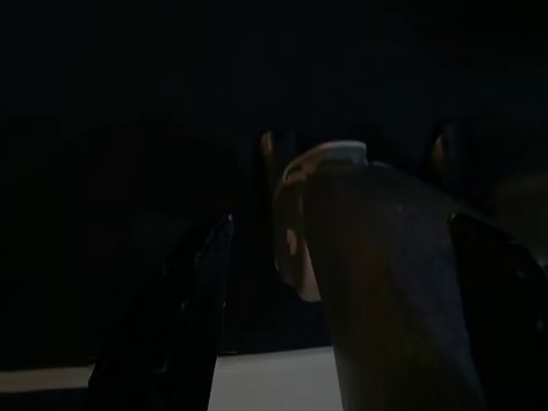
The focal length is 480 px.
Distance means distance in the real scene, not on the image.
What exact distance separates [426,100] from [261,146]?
0.235 meters

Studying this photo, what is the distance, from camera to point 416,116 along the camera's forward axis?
2.085 feet

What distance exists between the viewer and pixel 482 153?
0.664m

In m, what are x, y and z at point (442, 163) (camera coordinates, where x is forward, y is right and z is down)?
(0.658, 0.242, -0.060)

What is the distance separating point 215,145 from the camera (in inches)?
24.85

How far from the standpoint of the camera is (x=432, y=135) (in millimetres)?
650

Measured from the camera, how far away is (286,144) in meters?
0.634

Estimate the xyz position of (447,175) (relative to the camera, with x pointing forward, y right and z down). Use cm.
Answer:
(66.3, 25.0, -4.2)

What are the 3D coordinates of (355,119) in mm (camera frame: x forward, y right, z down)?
(630, 111, -117)

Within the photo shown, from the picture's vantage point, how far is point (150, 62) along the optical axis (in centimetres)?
60.4

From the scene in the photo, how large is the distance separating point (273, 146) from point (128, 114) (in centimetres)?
18.9

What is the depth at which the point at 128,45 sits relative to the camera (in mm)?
599

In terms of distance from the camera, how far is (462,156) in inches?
25.95

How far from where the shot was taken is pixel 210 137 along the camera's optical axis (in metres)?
0.628

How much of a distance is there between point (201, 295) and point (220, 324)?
0.019 meters

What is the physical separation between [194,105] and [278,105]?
0.108m

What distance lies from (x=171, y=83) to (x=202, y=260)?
55.9cm
